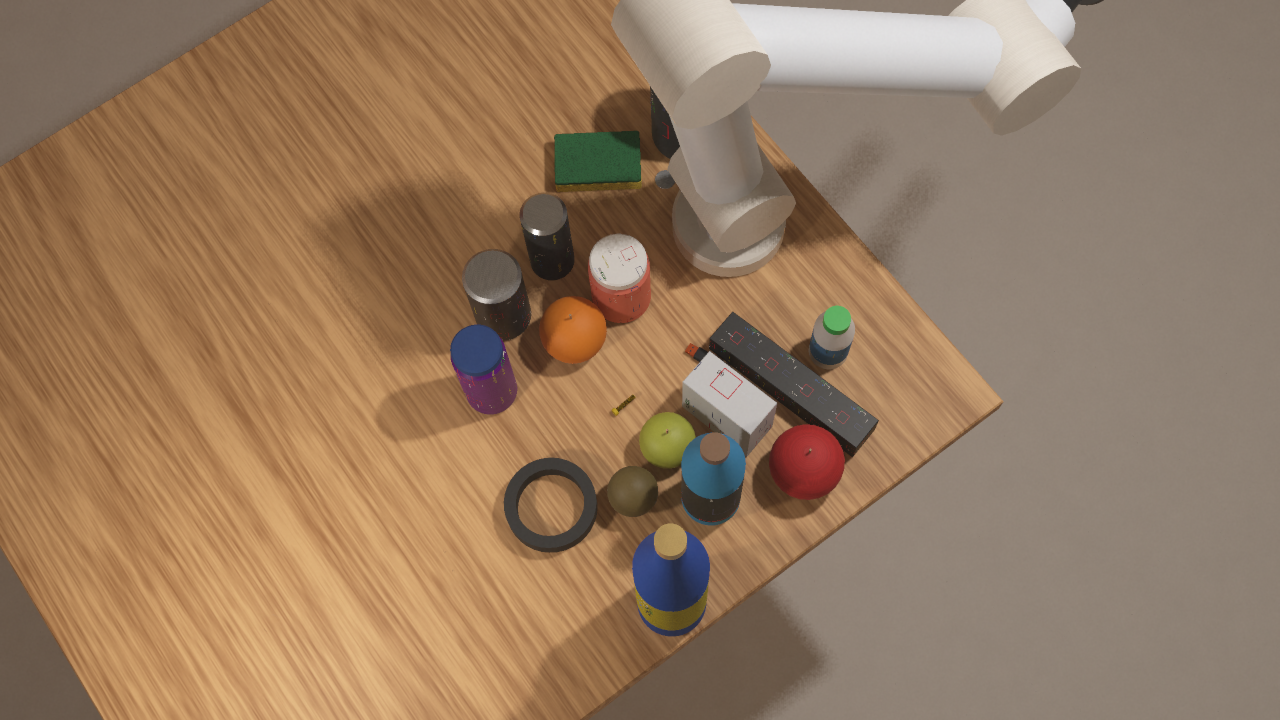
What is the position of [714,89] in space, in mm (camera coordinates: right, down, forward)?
(66, -240, 1288)

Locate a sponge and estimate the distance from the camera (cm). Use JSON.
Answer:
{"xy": [597, 161], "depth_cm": 174.8}

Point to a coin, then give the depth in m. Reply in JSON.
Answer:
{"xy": [664, 180], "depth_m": 1.763}

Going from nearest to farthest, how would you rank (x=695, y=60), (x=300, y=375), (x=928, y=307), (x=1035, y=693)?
(x=695, y=60), (x=300, y=375), (x=1035, y=693), (x=928, y=307)

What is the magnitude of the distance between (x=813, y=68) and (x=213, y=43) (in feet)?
2.898

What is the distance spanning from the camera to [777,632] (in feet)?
8.121

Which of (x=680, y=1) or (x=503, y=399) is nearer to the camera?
(x=680, y=1)

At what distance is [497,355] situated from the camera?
5.049 ft

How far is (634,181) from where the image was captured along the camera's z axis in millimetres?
1741

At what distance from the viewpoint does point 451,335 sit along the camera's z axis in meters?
1.703

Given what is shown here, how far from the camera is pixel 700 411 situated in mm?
1626

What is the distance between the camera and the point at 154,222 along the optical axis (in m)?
1.763

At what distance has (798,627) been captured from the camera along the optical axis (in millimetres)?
2477

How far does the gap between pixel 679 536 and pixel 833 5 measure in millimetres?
1848

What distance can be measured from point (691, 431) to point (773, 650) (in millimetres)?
967

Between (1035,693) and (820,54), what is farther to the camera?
(1035,693)

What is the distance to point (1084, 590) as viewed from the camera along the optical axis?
248.7 cm

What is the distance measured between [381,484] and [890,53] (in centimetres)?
73.7

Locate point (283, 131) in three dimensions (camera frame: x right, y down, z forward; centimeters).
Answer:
(-44.3, -28.4, 180.1)
